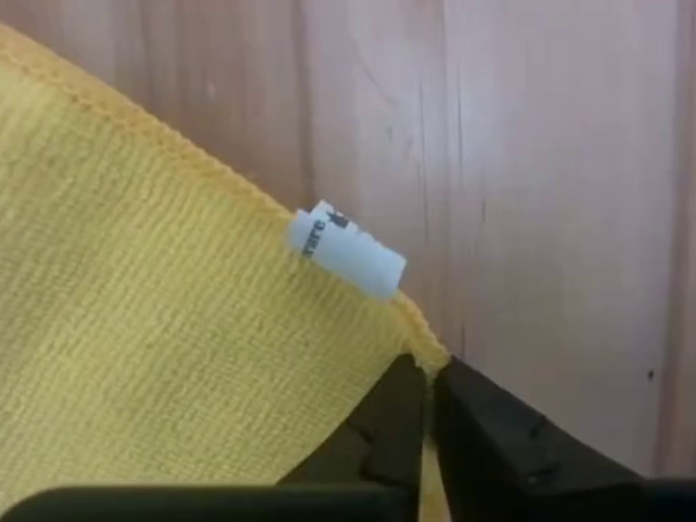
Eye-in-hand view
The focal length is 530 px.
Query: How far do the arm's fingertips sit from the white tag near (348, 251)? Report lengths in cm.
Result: 3.1 cm
